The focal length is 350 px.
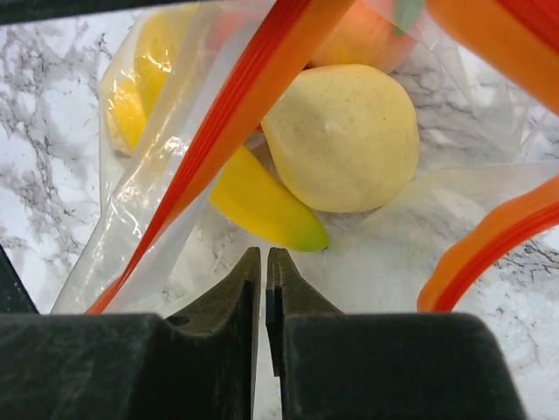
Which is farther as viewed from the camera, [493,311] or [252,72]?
[493,311]

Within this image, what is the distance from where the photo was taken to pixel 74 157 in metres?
0.320

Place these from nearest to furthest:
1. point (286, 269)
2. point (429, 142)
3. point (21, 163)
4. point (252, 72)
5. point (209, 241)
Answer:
point (252, 72), point (286, 269), point (429, 142), point (209, 241), point (21, 163)

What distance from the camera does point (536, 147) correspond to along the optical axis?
18.7 cm

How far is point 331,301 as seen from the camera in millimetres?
207

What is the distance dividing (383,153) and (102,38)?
33.0 centimetres

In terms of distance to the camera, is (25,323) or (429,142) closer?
(25,323)

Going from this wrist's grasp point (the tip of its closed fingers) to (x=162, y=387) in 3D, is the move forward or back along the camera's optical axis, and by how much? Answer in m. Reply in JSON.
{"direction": "back", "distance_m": 0.108}

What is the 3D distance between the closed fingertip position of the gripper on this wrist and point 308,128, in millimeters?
61

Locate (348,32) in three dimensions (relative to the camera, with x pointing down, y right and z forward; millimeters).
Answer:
(-88, 33, 168)

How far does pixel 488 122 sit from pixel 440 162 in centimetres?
3.5

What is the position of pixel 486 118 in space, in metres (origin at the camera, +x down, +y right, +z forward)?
(-0.054, 0.121, 0.200)

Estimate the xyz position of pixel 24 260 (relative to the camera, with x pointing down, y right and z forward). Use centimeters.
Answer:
(4.5, -23.6, 31.2)

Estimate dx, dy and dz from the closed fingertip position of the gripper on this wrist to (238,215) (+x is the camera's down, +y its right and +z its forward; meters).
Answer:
(-0.016, -0.017, 0.047)

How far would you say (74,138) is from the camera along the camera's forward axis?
0.326 metres

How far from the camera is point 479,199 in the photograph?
0.627 feet

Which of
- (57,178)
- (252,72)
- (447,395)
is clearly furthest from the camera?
(57,178)

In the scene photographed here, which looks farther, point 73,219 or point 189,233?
point 73,219

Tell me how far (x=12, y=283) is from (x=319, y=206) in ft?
0.987

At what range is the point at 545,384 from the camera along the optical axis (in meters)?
0.160

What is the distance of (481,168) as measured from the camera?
0.194 meters

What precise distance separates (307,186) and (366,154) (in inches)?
1.33

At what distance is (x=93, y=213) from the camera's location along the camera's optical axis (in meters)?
0.294

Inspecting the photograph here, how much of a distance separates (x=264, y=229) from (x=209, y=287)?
0.227 feet

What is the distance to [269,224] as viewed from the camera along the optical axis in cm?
19.9

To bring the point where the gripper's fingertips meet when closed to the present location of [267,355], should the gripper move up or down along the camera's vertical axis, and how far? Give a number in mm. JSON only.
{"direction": "down", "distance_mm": 71}

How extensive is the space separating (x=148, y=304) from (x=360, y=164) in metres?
0.185
